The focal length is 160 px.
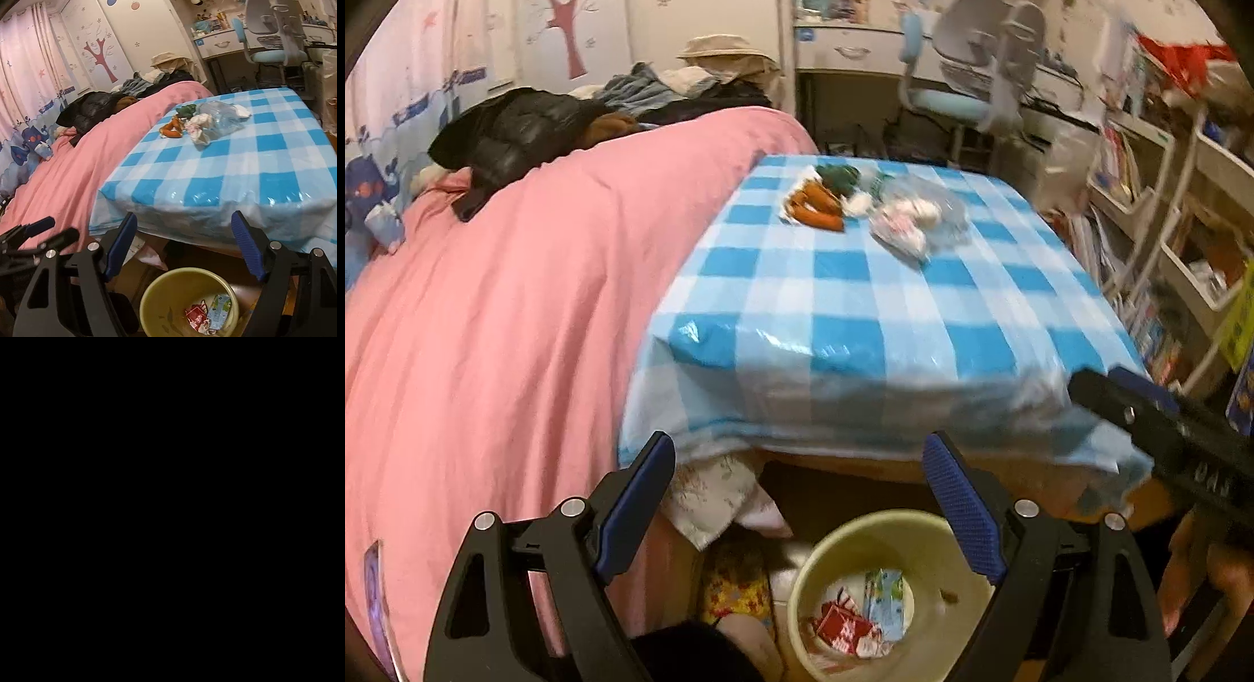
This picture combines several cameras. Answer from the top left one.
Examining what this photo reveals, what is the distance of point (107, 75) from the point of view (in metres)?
1.461

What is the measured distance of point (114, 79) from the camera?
57.83 inches

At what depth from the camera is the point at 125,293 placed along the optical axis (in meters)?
0.392

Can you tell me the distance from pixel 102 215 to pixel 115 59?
1600 millimetres

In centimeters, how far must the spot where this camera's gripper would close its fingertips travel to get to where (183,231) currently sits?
15.0

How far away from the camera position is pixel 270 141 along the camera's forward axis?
9.43 inches

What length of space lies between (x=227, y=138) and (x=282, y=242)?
223 millimetres

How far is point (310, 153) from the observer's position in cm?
17.3

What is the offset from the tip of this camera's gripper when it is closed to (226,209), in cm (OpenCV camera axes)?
(6.0, 1.2, 6.2)

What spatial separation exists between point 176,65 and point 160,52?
0.253 meters

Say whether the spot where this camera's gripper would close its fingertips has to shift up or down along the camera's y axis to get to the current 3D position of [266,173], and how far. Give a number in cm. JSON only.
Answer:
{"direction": "up", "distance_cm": 3.6}

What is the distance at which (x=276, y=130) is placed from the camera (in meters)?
0.254

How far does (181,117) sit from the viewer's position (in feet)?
1.447

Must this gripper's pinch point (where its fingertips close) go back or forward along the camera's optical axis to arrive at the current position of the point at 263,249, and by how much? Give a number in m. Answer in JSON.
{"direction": "back", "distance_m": 0.063}

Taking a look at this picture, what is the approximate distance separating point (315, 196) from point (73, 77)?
2046mm

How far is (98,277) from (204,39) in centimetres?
144.3

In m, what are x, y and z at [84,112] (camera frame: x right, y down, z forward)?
(-0.651, -0.429, 1.042)

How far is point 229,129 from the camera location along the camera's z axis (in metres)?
0.323

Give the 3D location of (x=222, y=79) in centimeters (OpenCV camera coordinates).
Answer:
(57.2, -100.5, 151.0)

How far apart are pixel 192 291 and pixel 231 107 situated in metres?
0.513

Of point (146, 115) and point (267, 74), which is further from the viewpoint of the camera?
point (267, 74)

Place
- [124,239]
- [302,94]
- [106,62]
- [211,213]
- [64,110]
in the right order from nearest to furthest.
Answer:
[124,239], [211,213], [302,94], [64,110], [106,62]

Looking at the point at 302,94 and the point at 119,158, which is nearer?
the point at 119,158

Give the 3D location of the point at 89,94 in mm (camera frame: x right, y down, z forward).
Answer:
(-720, -654, 1186)

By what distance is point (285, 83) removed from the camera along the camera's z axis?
0.788m

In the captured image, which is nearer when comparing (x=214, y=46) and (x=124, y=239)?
(x=124, y=239)

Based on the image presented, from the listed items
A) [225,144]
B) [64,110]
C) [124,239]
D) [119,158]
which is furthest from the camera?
[64,110]
